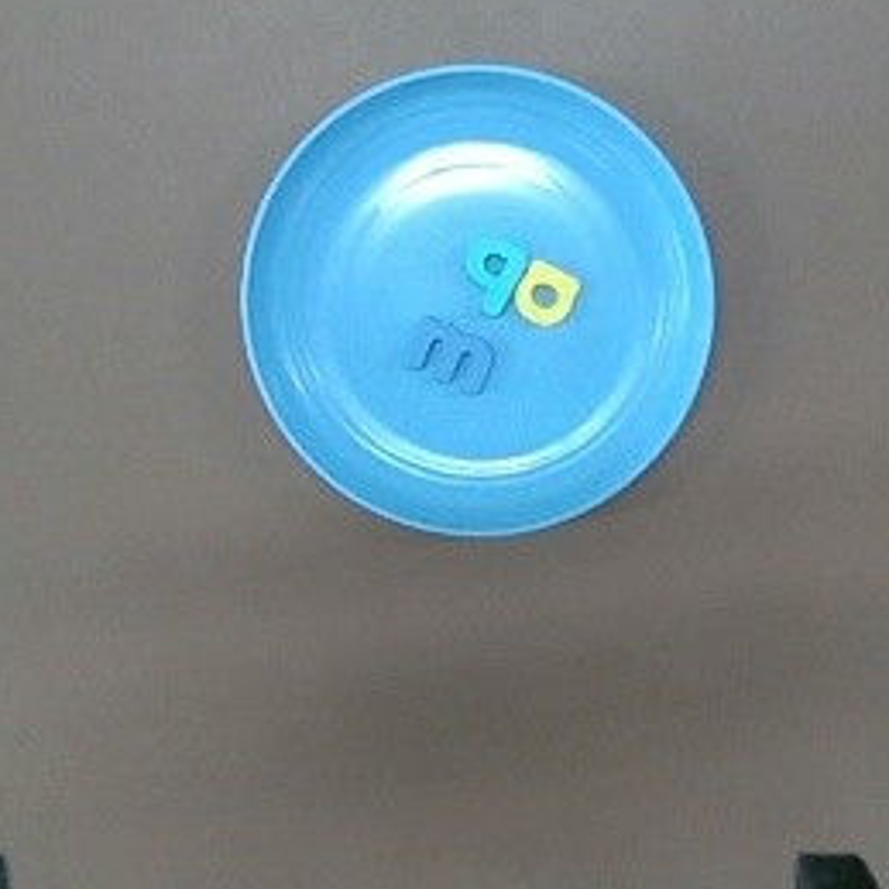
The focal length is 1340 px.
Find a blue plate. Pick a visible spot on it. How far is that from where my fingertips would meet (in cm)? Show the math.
Where the fingertips would meet: pixel (407, 885), depth ≈ 16.4 cm
Blue plate: pixel (327, 386), depth ≈ 57.6 cm
Forward = object depth - fingertip depth = 57.6 - 16.4 = 41.2 cm
Right of the fingertips ≈ -6.0 cm
Down from the fingertips ≈ -6.1 cm
Total distance = √(forward² + right² + down²) = √(41.2² + (-6.0)² + (-6.1)²) = 42.1 cm
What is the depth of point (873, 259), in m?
0.572
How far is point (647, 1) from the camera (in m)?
0.559
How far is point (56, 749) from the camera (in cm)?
61.3
